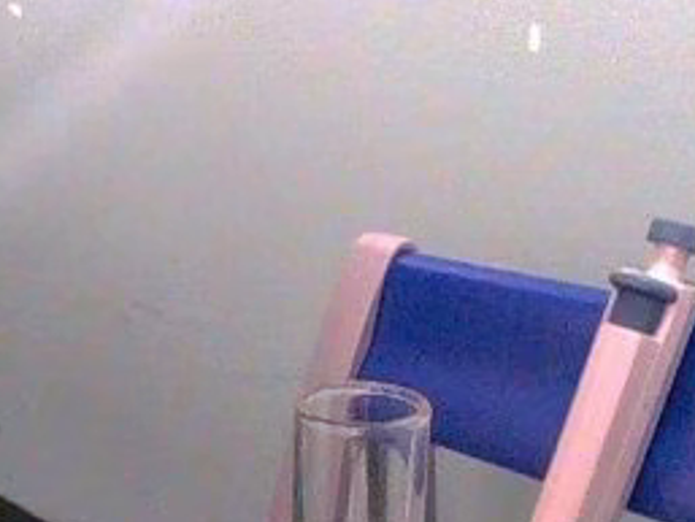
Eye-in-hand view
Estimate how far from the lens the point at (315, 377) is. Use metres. About 0.425 m
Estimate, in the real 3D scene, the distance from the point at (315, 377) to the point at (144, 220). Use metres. About 0.309 m
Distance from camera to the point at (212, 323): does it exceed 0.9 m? No
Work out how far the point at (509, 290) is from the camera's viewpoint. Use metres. About 0.388 m
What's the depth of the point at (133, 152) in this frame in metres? About 0.706 m
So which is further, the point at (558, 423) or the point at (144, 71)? The point at (144, 71)
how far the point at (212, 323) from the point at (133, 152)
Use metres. About 0.130 m
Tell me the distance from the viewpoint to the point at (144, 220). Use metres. About 0.701 m
